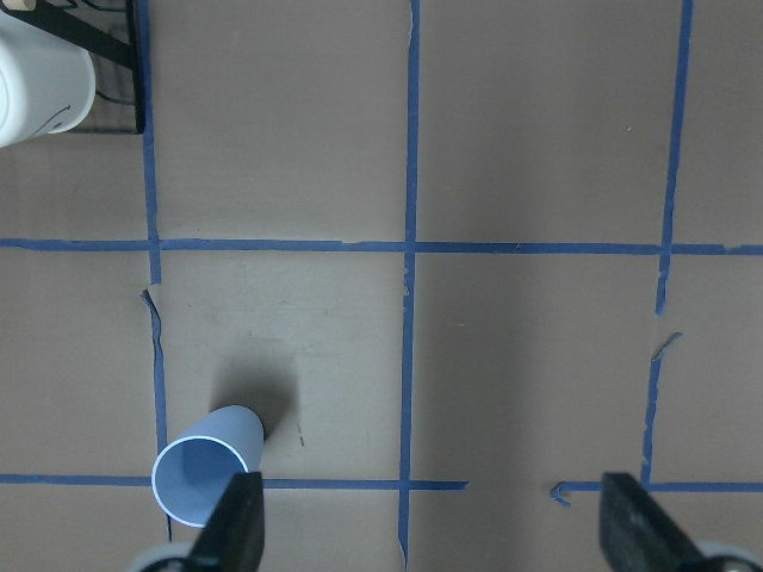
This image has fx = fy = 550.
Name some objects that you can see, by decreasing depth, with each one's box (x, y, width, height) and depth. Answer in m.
1. white cylindrical container: [151, 405, 112, 122]; 0.496 m
2. black metal rack: [0, 0, 145, 133]; 0.488 m
3. white cylindrical container: [0, 11, 95, 136]; 0.375 m

